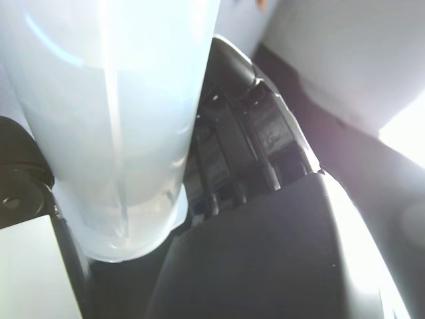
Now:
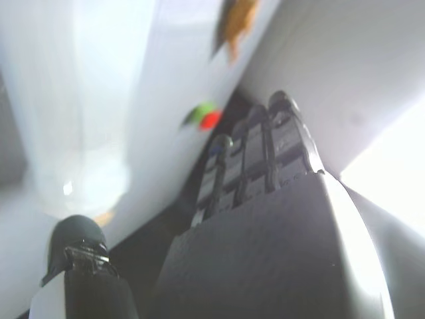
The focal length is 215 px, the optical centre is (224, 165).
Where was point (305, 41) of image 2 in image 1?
out of view
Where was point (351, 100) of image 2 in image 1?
[398, 40]
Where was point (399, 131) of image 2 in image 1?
out of view
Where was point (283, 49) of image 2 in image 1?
out of view
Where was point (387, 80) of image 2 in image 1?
out of view
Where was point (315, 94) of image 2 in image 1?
[354, 33]
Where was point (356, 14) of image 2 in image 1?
out of view
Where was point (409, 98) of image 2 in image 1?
out of view
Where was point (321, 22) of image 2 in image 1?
out of view
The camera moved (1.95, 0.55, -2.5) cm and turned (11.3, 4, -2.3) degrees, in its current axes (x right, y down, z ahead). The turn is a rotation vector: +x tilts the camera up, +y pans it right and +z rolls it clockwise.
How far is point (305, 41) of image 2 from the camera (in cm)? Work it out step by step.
In image 1: out of view, so can't triangulate
Depth ~ 41.9 cm
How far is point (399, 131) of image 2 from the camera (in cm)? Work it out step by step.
In image 1: out of view, so can't triangulate
Depth ~ 44.2 cm
